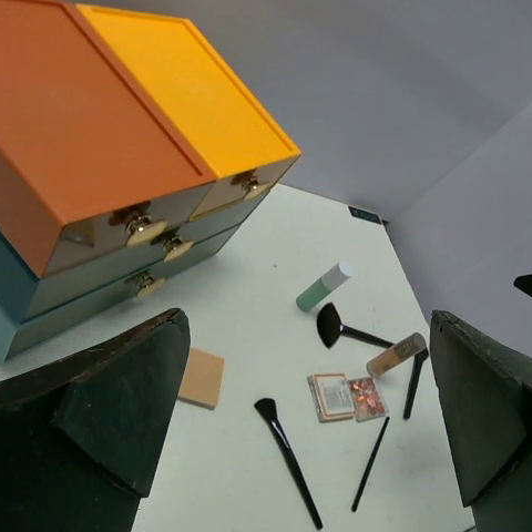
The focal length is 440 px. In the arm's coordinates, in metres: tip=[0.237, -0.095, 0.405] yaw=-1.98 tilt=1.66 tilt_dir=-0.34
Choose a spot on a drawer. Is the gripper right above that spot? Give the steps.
Drawer: pixel (4, 338)
Going straight down, the gripper lands: below the image
Error right in the image ≈ -0.100 m
Error up in the image ≈ 0.147 m
Image right, in the arm's axes = (cos(yaw), sin(yaw)) = (cos(-1.98), sin(-1.98)) = (-0.398, -0.917)
Image up, in the arm's axes = (-sin(yaw), cos(yaw)) = (0.917, -0.398)
Move = error right × image right + error up × image up = -0.100 × (-0.398, -0.917) + 0.147 × (0.917, -0.398) = (0.175, 0.033) m
New position = tip + move = (0.237, -0.095) + (0.175, 0.033) = (0.412, -0.062) m
Length of the move = √(0.175² + 0.033²) = 0.178 m
Lined up (within 0.02 m)? 0.178 ≥ 0.02, so no
